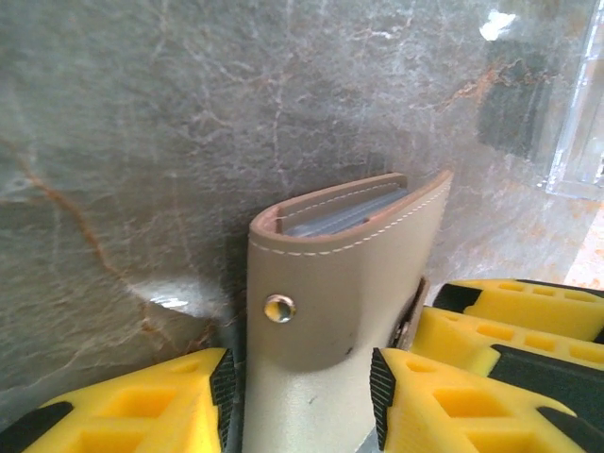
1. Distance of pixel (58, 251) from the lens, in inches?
2.4 in
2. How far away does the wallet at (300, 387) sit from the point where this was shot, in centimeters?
9.2 cm
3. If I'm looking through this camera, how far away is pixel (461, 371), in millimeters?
76 mm
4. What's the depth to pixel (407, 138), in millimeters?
121 mm
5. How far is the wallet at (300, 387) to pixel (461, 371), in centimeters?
3.8 cm
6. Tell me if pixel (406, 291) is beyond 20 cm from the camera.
Nope
